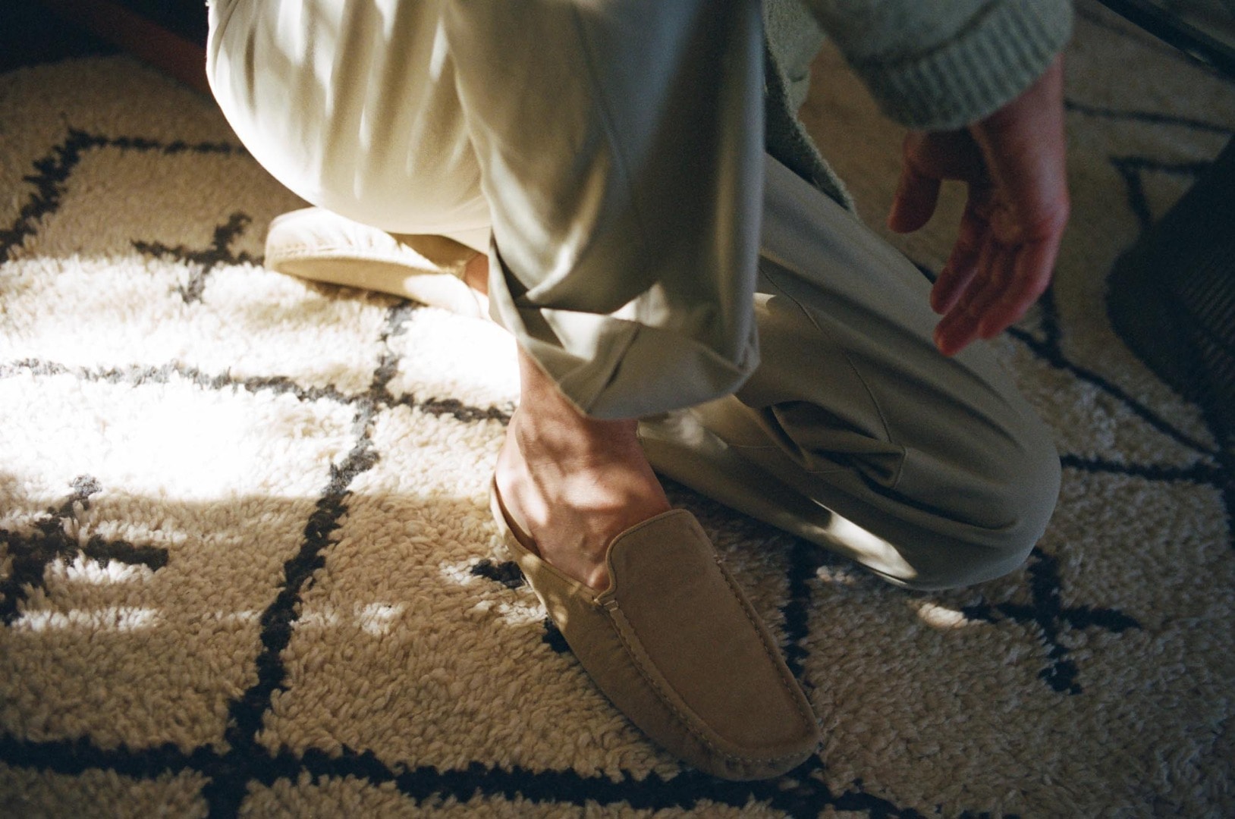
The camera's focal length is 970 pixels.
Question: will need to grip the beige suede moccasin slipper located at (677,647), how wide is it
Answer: about 0.098 m

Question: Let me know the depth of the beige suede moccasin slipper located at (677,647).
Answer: about 0.559 m

